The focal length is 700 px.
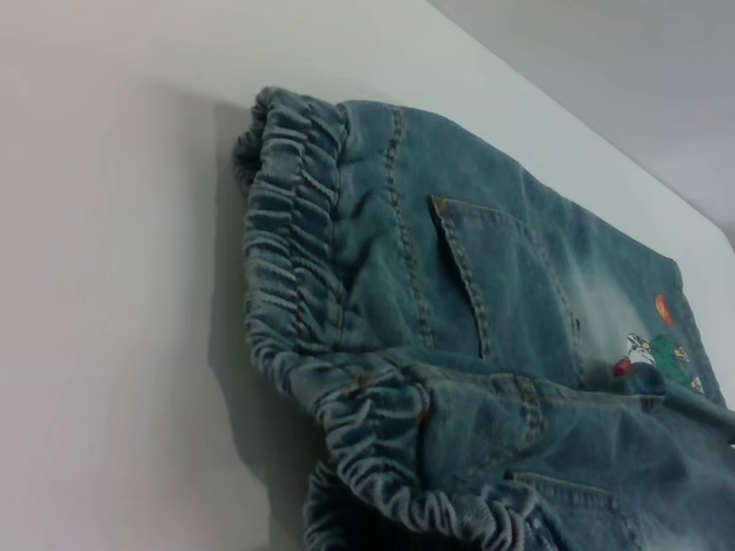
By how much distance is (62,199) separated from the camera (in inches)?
7.77

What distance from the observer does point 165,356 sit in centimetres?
20.1

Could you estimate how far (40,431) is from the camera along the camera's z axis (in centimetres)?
16.8

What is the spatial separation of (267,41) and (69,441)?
0.194m

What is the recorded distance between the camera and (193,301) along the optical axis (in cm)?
21.6

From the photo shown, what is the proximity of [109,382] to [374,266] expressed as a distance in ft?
0.360

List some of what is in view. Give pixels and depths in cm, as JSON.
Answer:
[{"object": "waist", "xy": [300, 263], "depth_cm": 23.0}]

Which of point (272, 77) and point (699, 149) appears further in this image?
point (699, 149)

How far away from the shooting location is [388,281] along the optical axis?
0.266 meters

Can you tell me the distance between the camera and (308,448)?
8.95 inches

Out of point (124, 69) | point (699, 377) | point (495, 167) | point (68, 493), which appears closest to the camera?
point (68, 493)

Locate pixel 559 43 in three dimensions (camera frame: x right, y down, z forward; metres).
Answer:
(0.144, -0.171, 0.509)

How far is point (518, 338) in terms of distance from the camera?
34.5 centimetres

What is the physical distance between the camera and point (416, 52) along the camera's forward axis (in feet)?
1.346

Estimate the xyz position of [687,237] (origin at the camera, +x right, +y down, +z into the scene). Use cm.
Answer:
(33.2, -4.3, 71.6)

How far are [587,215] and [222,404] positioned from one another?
375 mm

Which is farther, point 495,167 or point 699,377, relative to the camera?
point 699,377

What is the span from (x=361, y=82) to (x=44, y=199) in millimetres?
193
